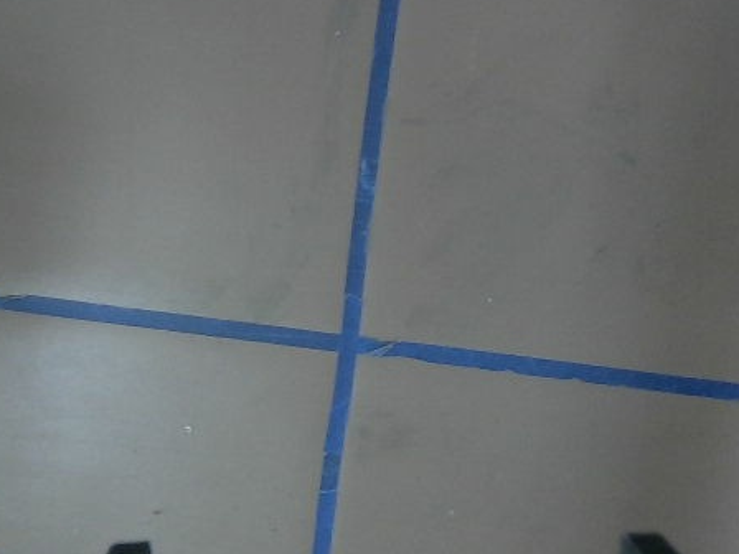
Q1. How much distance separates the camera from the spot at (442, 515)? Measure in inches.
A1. ~16.8 in

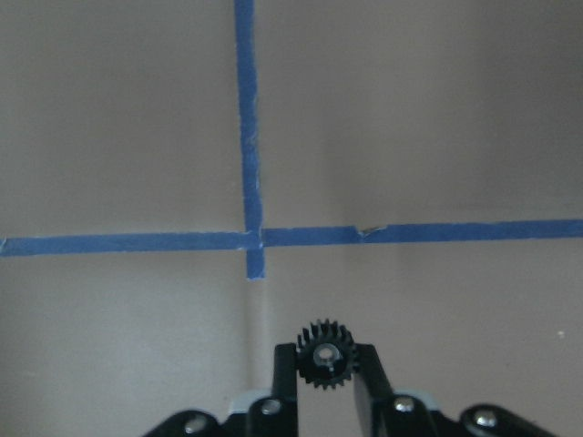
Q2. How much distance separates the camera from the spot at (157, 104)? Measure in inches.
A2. ~8.6 in

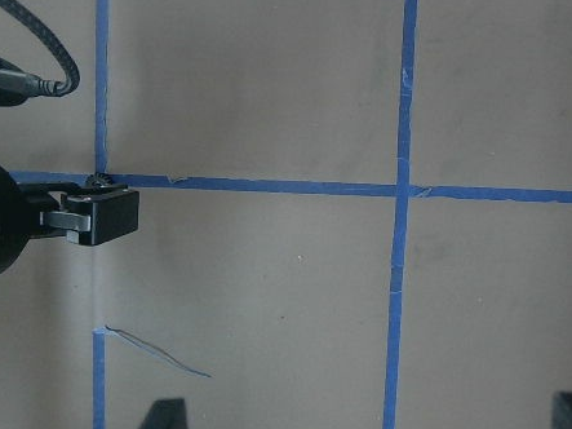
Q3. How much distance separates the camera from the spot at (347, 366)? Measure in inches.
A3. ~19.8 in

